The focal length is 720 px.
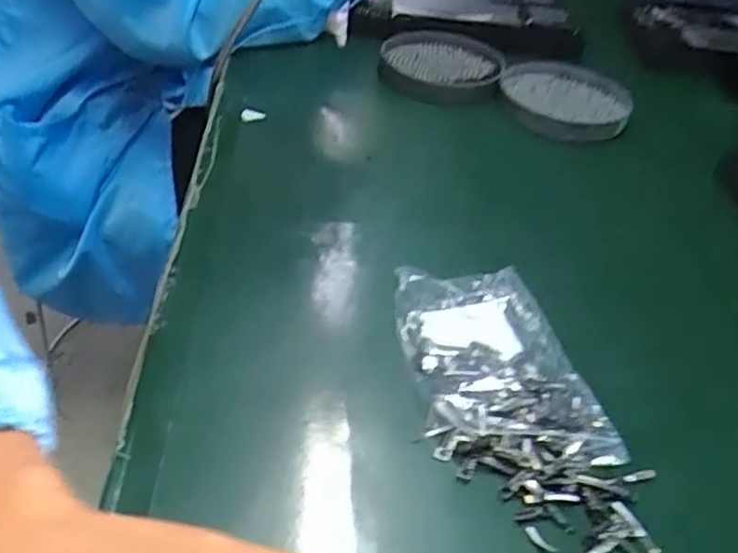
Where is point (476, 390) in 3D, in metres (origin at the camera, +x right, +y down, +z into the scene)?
(0.054, 0.058, 0.370)

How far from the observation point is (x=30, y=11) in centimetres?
74.1

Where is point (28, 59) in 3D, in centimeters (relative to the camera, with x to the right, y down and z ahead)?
(-36.7, -23.4, 75.4)

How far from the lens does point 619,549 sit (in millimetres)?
328

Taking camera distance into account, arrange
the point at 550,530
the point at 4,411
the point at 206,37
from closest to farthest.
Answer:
1. the point at 4,411
2. the point at 550,530
3. the point at 206,37

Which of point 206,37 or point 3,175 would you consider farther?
point 3,175

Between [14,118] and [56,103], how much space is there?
4.7 centimetres

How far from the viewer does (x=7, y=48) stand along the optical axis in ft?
2.478

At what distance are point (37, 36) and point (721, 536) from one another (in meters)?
0.755

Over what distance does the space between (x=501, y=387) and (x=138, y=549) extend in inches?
8.07

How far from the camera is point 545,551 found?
31.9 centimetres

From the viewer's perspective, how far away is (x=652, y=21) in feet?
2.918

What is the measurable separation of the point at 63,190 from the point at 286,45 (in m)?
0.279

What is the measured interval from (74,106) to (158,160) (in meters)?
0.115

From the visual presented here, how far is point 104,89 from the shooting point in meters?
0.787

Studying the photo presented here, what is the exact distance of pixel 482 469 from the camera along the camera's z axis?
349mm

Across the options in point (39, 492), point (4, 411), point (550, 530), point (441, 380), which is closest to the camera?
point (39, 492)

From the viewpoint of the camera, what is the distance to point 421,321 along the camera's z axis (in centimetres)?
41.6

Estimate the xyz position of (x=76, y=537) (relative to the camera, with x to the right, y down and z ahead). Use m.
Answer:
(-0.096, 0.086, 0.228)

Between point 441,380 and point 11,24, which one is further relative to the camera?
point 11,24

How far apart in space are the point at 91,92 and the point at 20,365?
0.550m

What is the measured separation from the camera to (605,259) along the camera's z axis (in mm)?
516

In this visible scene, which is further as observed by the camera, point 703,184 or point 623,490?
point 703,184
